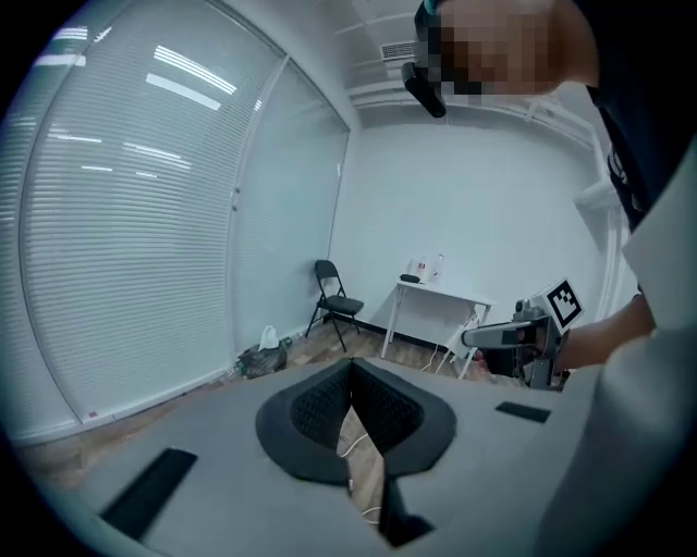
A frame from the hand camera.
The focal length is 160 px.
[INFO] foreground pick, the point at (308, 361) vs the point at (208, 336): the point at (208, 336)
[INFO] camera range to the point at (377, 249): 1.87 m
[INFO] nearest pick (the point at (319, 271), the point at (479, 302)): the point at (479, 302)
[INFO] the point at (361, 322) depth estimate: 2.07 m
[INFO] estimated depth of the point at (259, 136): 0.80 m
